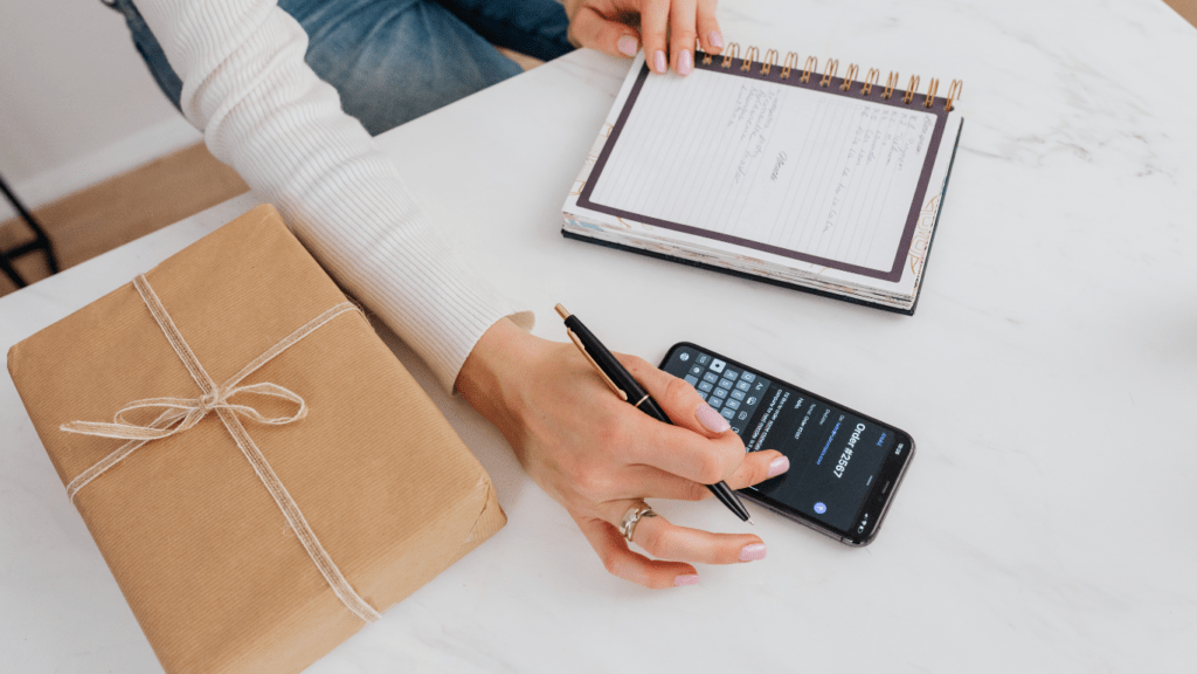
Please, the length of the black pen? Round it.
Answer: 5 inches.
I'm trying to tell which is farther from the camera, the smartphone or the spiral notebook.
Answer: The spiral notebook.
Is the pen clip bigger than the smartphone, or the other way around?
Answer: The smartphone.
